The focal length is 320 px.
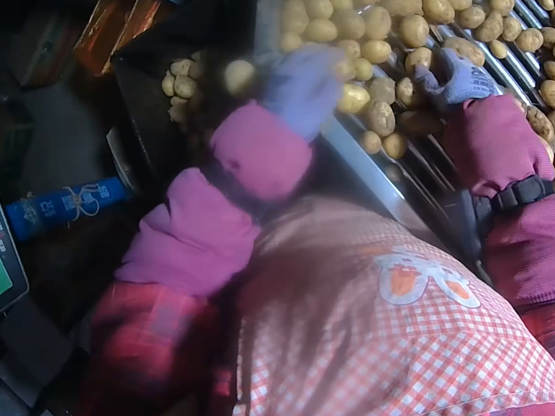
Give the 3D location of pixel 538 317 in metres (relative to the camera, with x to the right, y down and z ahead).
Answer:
(0.203, 0.094, 0.182)

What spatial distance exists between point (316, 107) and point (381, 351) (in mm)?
235

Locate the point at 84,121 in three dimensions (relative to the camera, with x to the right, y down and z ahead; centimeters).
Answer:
(-101.8, -41.3, 139.0)

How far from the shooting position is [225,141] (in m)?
0.278

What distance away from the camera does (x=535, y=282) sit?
199 millimetres

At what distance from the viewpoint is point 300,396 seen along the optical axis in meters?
0.119

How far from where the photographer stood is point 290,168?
11.48 inches

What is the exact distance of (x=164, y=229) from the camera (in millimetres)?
270

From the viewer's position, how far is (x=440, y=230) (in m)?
0.359

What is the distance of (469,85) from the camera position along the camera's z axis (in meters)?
0.288

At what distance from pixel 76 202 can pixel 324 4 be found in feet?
1.992

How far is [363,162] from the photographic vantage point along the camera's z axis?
0.364 metres

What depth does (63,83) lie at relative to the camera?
1.330 m

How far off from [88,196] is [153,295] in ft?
1.821

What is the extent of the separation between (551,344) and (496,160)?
17.4 cm

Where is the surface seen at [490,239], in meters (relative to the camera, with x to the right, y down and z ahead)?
(0.199, 0.033, 0.254)
